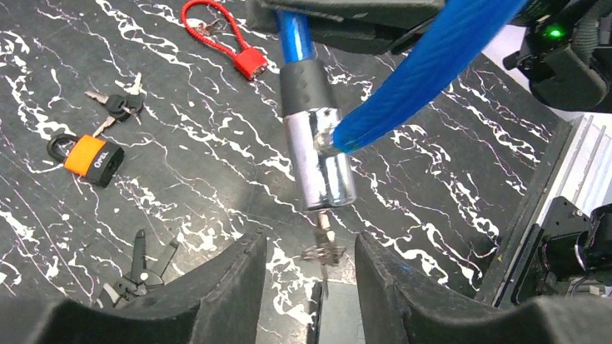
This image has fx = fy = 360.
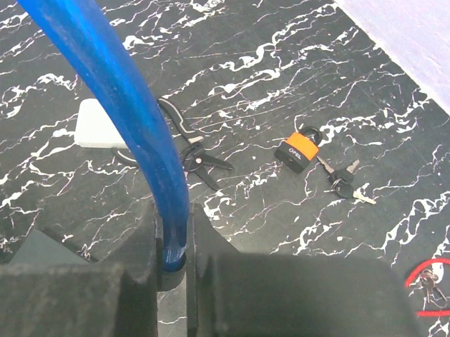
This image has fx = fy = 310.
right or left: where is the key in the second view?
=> right
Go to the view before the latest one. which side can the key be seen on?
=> left
